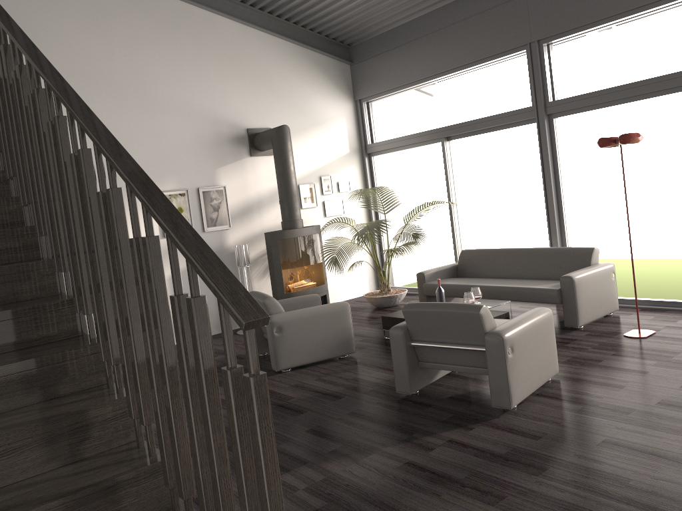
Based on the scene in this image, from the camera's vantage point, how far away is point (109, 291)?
2265 millimetres

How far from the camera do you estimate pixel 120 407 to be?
2.22m

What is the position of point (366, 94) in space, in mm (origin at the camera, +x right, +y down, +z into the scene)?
(395, -2127, 9098)

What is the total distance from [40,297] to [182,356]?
148cm

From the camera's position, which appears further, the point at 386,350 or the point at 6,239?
the point at 386,350

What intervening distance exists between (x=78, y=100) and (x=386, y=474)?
2424 mm

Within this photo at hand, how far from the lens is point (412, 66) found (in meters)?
8.29

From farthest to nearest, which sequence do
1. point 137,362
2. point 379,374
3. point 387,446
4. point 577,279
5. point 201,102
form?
point 201,102
point 577,279
point 379,374
point 387,446
point 137,362

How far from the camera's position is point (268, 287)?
8238 millimetres

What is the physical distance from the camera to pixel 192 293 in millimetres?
1617

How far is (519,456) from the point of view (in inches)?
128

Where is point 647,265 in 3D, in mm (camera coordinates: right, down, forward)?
(4573, 495, 8800)

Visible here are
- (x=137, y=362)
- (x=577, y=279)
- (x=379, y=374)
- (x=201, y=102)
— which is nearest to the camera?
(x=137, y=362)

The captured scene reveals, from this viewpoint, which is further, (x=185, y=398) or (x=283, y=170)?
(x=283, y=170)

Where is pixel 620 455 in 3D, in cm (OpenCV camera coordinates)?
(148, 118, 312)

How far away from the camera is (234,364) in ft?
4.94

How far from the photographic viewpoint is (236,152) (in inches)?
315

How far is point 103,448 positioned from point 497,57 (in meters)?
6.50

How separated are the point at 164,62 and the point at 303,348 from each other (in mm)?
4179

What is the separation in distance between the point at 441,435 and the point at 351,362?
198cm

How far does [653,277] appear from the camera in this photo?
7.87 meters

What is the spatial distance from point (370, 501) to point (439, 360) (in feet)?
4.99

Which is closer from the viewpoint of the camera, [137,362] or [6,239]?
[137,362]
